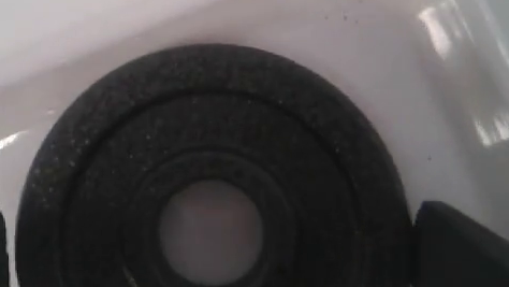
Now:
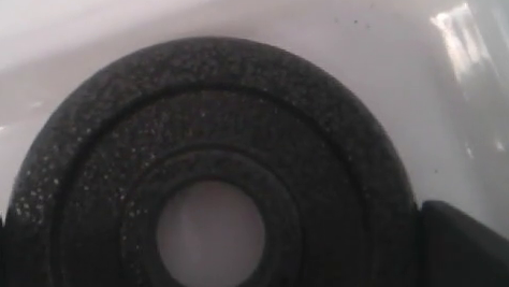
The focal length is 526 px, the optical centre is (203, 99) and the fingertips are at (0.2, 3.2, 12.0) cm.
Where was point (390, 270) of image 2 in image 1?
[385, 254]
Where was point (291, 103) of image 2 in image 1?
[278, 103]
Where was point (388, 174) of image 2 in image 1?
[375, 164]
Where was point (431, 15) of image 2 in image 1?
[418, 10]
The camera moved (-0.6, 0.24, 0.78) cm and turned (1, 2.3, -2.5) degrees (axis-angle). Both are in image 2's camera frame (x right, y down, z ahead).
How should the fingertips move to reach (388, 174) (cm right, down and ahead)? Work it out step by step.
In image 1: (375, 164)
Lens distortion: small
Corrected for the turn = (375, 164) rotated by (-1, -2.3, 2.5) degrees = (349, 179)
Parallax in x = 349 - 388 = -39 px
Pixels from centre = 349 - 203 = 146 px
Depth = (focal length * move right - pixels from centre * move ahead) / parallax = (526 * (-0.6) - 146 * 0.78) / (-39) = (-315.6 - 113.88) / (-39) = -429.48 / (-39) = 11.0 cm
Right of the camera = (x - centre x) * depth / focal length = (388 - 203) * 11.0 / 526 = 3.9 cm
Down from the camera = (y - centre y) * depth / focal length = (174 - 99) * 11.0 / 526 = 1.6 cm
Offset = (right, down, depth) - fingertips = (3.9, 1.6, 11.0) - (0.2, 3.2, 12.0) = (3.7, -1.6, -1.0) cm
Between the fingers? no
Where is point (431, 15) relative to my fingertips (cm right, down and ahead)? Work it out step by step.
In image 1: (418, 10)
Lens distortion: small
Corrected for the turn = (418, 10) rotated by (-1, -2.3, 2.5) degrees = (397, 30)
Parallax in x = 397 - 431 = -34 px
Pixels from centre = 397 - 203 = 194 px
Depth = (focal length * move right - pixels from centre * move ahead) / parallax = (526 * (-0.6) - 194 * 0.78) / (-34) = (-315.6 - 151.32) / (-34) = -466.92 / (-34) = 13.7 cm
Right of the camera = (x - centre x) * depth / focal length = (431 - 203) * 13.7 / 526 = 5.9 cm
Down from the camera = (y - centre y) * depth / focal length = (15 - 99) * 13.7 / 526 = -2.2 cm
Offset = (right, down, depth) - fingertips = (5.9, -2.2, 13.7) - (0.2, 3.2, 12.0) = (5.7, -5.4, 1.7) cm
Between the fingers? no
